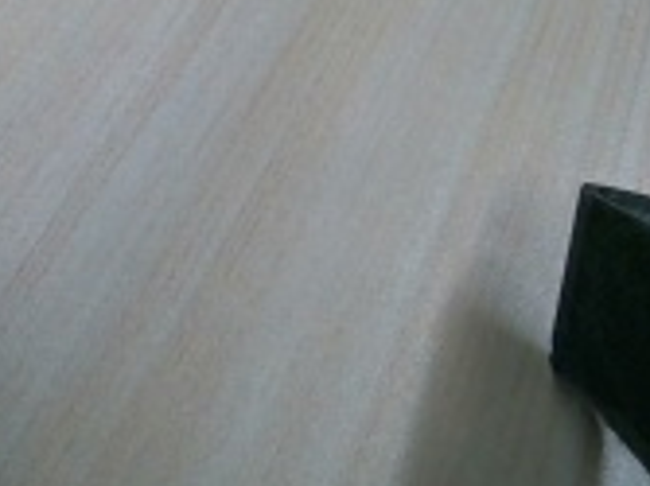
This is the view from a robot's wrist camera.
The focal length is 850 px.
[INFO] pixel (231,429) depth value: 102 millimeters
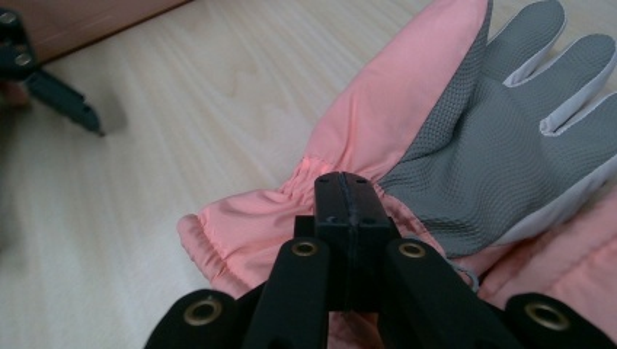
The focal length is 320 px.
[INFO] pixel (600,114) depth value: 157 millimeters
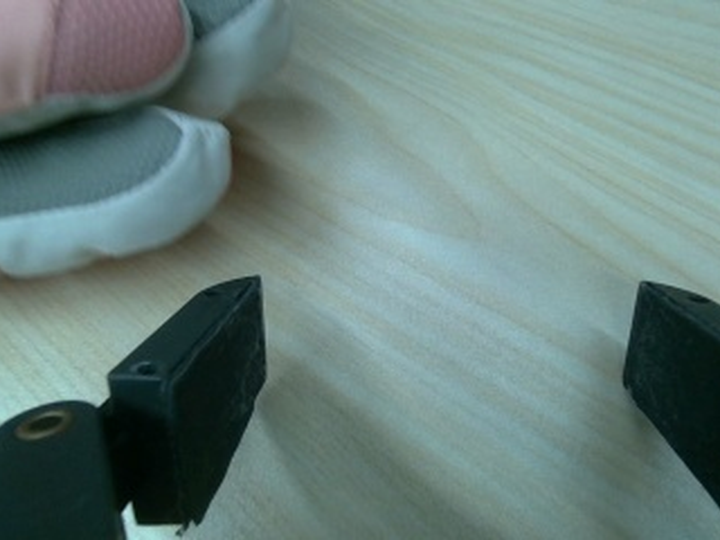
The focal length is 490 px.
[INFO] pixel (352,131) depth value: 140 millimeters
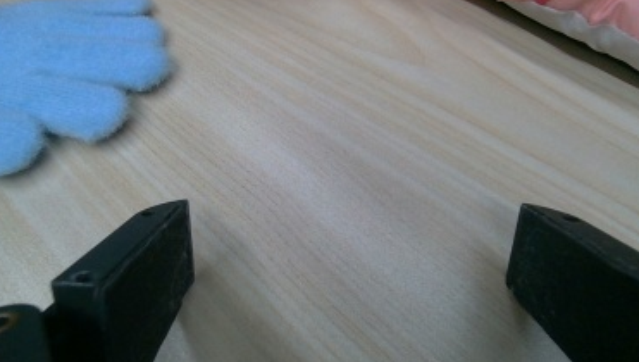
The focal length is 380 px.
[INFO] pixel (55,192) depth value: 113 millimeters
